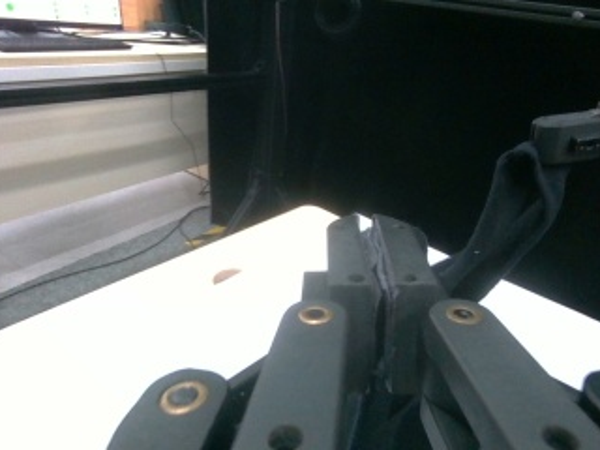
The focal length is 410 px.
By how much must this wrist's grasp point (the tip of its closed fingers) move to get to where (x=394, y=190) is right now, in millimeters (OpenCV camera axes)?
(317, -128, 1302)

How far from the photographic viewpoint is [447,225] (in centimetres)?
131.1

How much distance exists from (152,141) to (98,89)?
643 millimetres

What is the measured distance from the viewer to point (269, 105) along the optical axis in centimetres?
143.2

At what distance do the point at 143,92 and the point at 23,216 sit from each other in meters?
0.65

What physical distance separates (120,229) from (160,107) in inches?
21.97

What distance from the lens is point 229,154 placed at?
4.990ft

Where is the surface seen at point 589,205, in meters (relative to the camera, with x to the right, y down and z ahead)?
(0.771, -0.052, 1.027)

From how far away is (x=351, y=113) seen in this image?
1.44 metres

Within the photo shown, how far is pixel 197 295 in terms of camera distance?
49.1cm

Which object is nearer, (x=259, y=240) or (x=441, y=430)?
(x=441, y=430)

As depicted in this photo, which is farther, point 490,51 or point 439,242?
point 439,242

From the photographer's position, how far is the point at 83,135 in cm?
141.0

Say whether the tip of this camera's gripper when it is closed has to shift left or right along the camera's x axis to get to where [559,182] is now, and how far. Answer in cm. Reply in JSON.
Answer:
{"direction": "right", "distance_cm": 14.0}

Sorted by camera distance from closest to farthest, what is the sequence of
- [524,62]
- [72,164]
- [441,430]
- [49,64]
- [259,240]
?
[441,430]
[259,240]
[524,62]
[49,64]
[72,164]

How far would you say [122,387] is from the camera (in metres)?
0.35

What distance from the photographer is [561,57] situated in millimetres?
966

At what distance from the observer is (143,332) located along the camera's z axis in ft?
1.33

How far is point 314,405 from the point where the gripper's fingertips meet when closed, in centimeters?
6.5

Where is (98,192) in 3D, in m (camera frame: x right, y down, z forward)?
(-0.733, -0.120, 1.527)

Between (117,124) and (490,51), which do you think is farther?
(117,124)

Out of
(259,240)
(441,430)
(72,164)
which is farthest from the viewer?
(72,164)

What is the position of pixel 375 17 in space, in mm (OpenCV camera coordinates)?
(245, -664, 1282)

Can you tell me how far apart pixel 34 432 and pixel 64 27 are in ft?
5.27

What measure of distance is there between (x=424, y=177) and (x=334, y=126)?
1.323 ft

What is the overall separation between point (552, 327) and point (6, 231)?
192.6 centimetres

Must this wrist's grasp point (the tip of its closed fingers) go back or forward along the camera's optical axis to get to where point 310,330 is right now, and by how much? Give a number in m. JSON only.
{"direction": "back", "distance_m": 0.045}
